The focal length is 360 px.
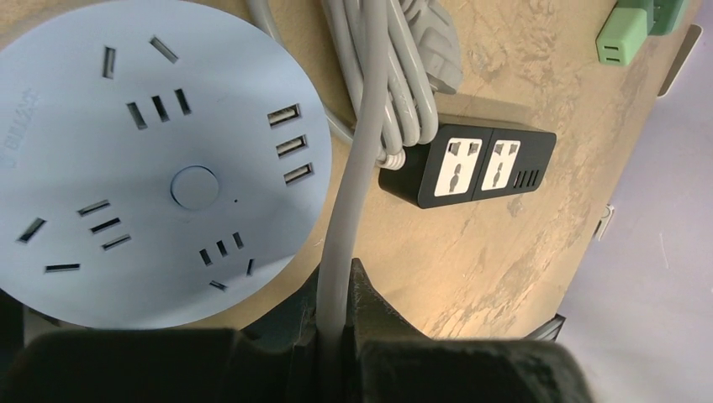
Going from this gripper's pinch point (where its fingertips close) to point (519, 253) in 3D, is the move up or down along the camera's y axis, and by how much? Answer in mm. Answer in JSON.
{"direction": "down", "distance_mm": 32}

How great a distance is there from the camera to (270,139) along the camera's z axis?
12.6 cm

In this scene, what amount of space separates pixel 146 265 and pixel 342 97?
0.362 ft

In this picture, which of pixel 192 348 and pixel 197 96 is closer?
pixel 192 348

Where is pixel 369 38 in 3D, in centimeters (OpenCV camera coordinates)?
(0.3, -6.0, 12.9)

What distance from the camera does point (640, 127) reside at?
54.8 cm

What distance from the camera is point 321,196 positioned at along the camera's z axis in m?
0.152

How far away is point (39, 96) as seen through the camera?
84 mm

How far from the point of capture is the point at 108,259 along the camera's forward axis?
4.20 inches

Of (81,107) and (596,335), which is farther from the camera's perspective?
(596,335)

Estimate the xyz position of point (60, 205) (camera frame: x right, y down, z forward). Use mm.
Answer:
(-79, 0, 94)

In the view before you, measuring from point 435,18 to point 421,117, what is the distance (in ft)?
0.156

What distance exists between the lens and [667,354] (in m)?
0.580

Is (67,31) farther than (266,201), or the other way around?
(266,201)

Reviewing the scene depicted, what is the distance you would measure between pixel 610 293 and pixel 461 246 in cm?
49.1

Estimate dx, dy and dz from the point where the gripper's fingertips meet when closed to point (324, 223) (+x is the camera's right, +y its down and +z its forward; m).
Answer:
(-0.013, -0.015, 0.051)

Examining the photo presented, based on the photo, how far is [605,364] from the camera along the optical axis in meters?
0.647

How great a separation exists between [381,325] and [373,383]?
0.050 metres

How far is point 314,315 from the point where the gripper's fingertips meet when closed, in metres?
0.062

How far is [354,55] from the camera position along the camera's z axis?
15.0 cm

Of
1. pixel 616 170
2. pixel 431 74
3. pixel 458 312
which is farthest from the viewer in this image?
pixel 616 170

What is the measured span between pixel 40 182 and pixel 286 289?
127mm

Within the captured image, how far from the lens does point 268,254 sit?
145 millimetres

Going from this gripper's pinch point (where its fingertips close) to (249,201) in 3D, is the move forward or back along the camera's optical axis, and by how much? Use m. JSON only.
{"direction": "back", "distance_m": 0.018}

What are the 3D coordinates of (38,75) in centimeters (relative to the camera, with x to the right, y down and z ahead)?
(-7.4, -3.0, 8.2)

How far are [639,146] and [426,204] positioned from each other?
0.578 metres

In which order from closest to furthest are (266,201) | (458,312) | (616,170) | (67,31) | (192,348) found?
(192,348), (67,31), (266,201), (458,312), (616,170)
